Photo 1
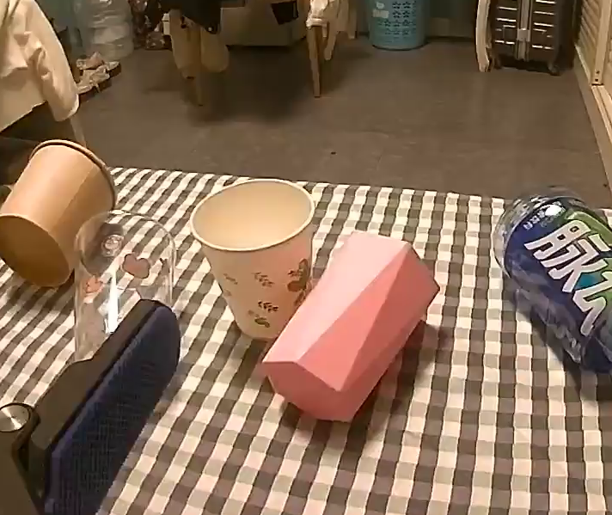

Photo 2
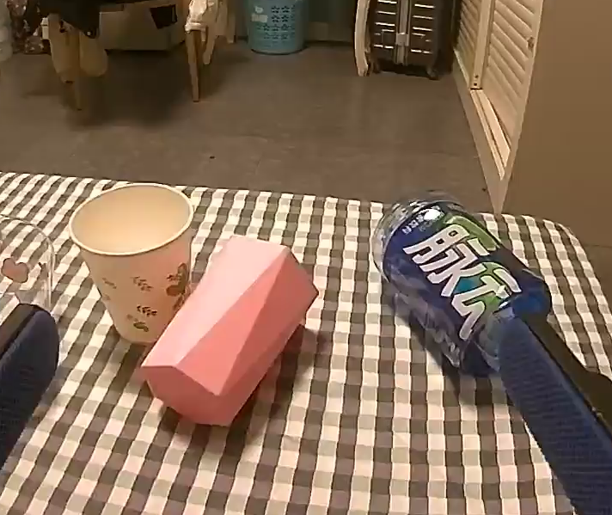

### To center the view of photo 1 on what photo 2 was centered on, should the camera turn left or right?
Right.

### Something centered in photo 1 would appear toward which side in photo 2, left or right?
Left.

